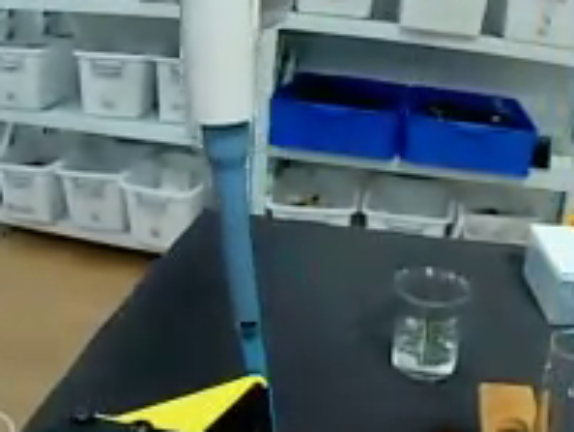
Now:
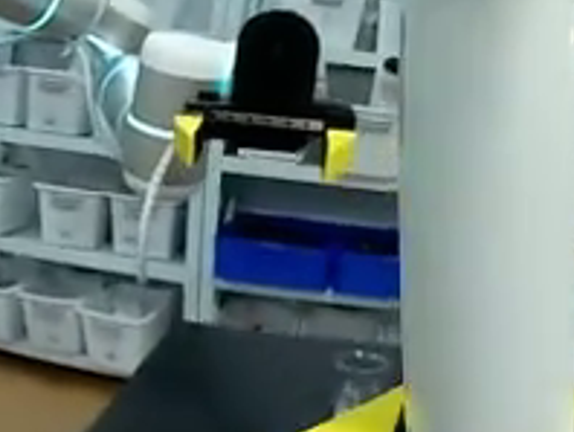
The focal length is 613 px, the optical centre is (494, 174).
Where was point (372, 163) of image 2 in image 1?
[448, 18]
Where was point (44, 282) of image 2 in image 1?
[87, 157]
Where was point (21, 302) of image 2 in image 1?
[61, 180]
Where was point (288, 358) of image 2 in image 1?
[336, 259]
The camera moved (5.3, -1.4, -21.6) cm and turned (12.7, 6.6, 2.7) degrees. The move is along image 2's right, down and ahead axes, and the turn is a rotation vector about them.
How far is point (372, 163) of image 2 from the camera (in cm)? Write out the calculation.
In image 1: (448, 18)
Lens distortion: small
Corrected for the turn = (448, 18) rotated by (-12.7, -6.6, -2.7) degrees = (374, 160)
Disparity in y = 160 - 163 = -3 px, too small to triangulate
Depth by eye ≈ 203.5 cm
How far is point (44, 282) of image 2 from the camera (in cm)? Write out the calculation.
In image 1: (87, 157)
Lens distortion: too large to triangulate
Depth by eye ≈ 197.1 cm
